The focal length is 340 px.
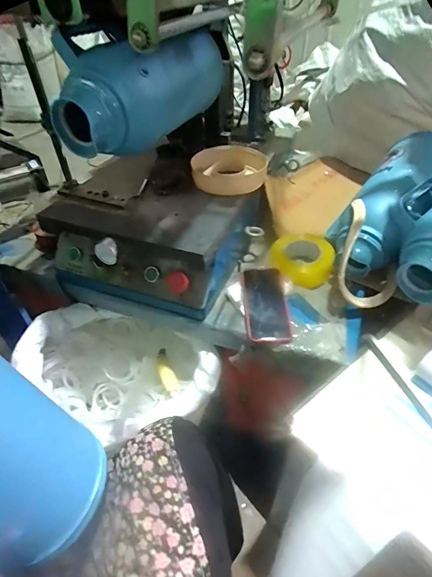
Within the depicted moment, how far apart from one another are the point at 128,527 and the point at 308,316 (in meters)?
0.437

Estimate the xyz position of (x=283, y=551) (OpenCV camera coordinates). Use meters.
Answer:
(0.089, 0.349, 0.455)

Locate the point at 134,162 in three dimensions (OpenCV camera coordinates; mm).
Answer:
(-171, -263, 717)

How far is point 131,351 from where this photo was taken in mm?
765

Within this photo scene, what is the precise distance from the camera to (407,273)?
0.569 meters

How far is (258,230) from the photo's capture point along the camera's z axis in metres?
0.753

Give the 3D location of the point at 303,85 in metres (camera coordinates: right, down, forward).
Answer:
(0.597, -1.379, 2.331)

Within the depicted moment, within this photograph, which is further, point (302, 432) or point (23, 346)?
point (23, 346)

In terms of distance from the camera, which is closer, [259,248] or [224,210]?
[224,210]

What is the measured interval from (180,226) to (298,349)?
30.4 centimetres

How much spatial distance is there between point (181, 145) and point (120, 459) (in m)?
0.639

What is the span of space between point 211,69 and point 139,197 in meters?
0.260

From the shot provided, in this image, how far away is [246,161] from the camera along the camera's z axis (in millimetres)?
735

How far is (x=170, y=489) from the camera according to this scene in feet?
1.309

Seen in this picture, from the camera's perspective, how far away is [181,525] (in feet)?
1.239

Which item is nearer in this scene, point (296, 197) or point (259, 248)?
point (259, 248)

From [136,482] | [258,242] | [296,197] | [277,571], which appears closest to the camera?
[136,482]

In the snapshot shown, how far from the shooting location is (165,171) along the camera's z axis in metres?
0.728

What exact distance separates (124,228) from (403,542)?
0.604 m

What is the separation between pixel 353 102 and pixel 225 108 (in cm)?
47.2

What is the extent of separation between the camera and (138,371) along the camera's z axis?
0.726 metres

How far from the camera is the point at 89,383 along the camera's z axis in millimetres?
760

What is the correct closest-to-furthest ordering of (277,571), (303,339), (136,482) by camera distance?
(136,482) → (277,571) → (303,339)
